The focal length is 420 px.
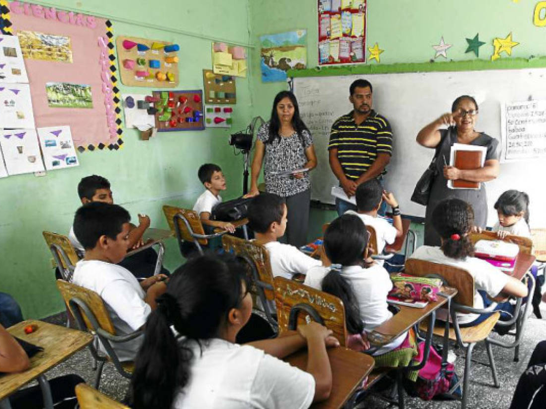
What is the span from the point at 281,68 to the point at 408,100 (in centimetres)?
142

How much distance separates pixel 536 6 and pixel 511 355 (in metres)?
2.32

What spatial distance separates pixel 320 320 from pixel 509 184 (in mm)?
2387

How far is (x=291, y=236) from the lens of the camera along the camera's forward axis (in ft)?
12.4

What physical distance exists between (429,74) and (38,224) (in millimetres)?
3217

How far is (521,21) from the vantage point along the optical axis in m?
2.93

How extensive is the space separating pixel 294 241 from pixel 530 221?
1861 millimetres

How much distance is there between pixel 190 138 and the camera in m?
4.04

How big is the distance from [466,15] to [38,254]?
3.65 m

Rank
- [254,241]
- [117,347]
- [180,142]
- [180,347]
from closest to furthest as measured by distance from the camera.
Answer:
1. [180,347]
2. [117,347]
3. [254,241]
4. [180,142]

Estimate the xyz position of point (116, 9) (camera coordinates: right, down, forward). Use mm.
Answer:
(-1254, -1572, 3316)

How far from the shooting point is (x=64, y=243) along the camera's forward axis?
92.4 inches

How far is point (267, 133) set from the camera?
371 centimetres

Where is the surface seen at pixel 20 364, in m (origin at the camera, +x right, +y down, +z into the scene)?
(-0.76, 0.48, 1.24)

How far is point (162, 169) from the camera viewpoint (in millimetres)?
3840

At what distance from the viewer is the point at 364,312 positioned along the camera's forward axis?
5.37 feet

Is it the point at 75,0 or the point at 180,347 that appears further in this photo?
the point at 75,0

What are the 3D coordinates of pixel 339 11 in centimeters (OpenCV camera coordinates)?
(59, -173, 373)

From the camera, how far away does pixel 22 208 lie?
293 cm

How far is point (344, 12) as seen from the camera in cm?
370

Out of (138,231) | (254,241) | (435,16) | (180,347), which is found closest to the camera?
(180,347)

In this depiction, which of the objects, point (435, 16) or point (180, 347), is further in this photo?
point (435, 16)
